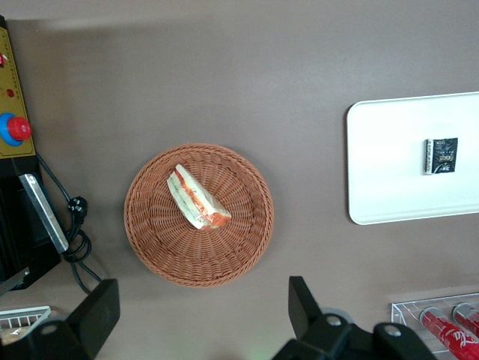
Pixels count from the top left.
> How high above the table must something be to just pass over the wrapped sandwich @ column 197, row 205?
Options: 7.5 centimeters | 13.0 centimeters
13.0 centimeters
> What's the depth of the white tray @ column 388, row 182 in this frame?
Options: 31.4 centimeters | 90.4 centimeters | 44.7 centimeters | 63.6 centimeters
63.6 centimeters
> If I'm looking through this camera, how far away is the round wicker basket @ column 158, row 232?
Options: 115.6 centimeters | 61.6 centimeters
61.6 centimeters
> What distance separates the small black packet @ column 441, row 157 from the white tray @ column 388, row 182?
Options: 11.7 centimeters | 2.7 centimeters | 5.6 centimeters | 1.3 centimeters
11.7 centimeters
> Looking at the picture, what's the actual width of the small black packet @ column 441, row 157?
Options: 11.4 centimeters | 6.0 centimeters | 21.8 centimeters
6.0 centimeters
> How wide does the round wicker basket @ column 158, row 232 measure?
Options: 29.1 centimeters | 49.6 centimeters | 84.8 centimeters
29.1 centimeters
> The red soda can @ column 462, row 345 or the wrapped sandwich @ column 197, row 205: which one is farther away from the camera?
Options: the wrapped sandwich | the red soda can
the red soda can
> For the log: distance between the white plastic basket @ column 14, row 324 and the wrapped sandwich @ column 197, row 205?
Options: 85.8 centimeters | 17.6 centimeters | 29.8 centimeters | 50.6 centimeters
50.6 centimeters
